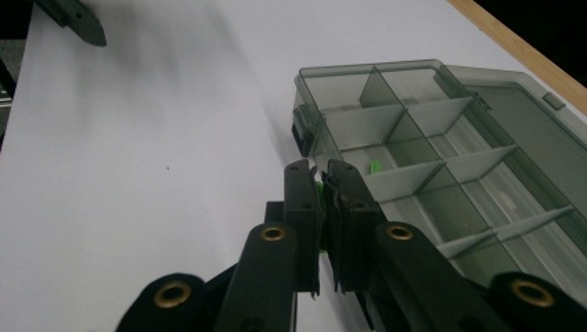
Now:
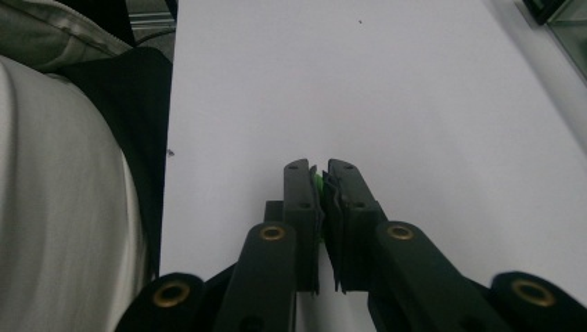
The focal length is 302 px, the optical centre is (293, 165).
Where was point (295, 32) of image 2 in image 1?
[109, 185]
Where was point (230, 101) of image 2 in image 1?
[36, 265]
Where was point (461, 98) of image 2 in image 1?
[240, 229]
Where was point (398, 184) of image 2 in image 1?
hidden
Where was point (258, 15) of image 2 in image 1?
[77, 172]
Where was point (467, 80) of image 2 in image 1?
[247, 212]
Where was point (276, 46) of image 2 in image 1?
[89, 201]
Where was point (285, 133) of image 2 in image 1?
[85, 289]
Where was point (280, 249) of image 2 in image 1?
on the gripper
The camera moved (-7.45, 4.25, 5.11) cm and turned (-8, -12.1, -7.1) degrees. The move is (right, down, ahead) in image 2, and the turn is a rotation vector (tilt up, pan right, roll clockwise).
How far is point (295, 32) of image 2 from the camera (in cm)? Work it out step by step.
In image 1: (109, 185)
Lens distortion: small
Corrected for the turn = (109, 185) rotated by (8, 12.1, 7.1) degrees = (188, 126)
Parallax in x = 188 - 295 = -107 px
Pixels from centre = 188 - 293 = -105 px
Depth = (focal length * move right - pixels from centre * move ahead) / parallax = (302 * (-7.45) - (-105) * 5.11) / (-107) = (-2249.9 - (-536.55)) / (-107) = -1713.35 / (-107) = 16.0 cm
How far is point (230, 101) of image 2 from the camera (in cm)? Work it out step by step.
In image 1: (36, 265)
Lens distortion: small
Corrected for the turn = (36, 265) rotated by (8, 12.1, 7.1) degrees = (129, 186)
Parallax in x = 129 - 230 = -101 px
Pixels from centre = 129 - 293 = -164 px
Depth = (focal length * move right - pixels from centre * move ahead) / parallax = (302 * (-7.45) - (-164) * 5.11) / (-101) = (-2249.9 - (-838.04)) / (-101) = -1411.86 / (-101) = 14.0 cm
